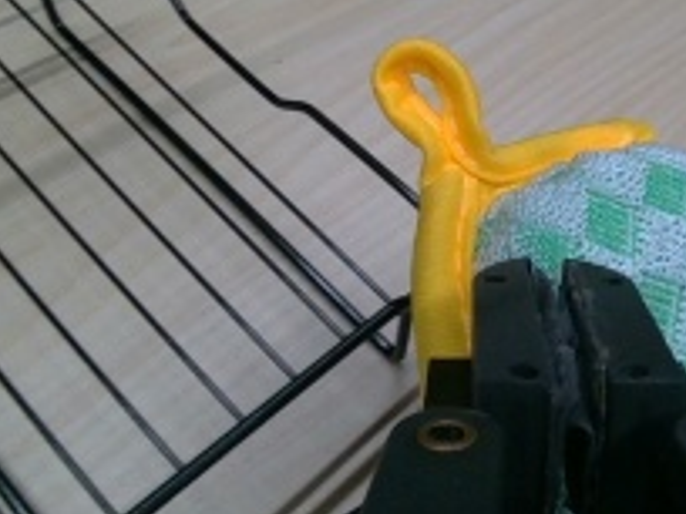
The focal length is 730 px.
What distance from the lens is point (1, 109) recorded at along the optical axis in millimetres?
291

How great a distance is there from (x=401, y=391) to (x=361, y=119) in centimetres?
11.4

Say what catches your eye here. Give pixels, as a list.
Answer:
- black wire rack (25, 220)

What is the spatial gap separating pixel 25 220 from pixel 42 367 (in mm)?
56

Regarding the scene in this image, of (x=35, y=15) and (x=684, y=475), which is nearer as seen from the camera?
(x=684, y=475)

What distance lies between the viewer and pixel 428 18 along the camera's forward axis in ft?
1.05

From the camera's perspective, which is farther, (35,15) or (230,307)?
(35,15)

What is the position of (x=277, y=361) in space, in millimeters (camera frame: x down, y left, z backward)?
(33, 19, -233)

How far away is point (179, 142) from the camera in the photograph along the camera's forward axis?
0.921ft

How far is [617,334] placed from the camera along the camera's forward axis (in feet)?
0.28

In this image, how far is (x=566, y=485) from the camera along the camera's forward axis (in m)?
0.08

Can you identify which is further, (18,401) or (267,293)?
(267,293)

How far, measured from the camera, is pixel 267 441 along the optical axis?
8.71 inches

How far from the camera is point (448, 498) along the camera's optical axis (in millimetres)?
62

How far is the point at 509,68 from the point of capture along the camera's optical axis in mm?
305

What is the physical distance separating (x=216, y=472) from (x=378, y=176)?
0.389ft

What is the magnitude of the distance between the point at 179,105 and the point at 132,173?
3.5 cm

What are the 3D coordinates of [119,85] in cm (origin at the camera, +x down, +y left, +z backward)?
(-6.4, 8.1, -29.5)
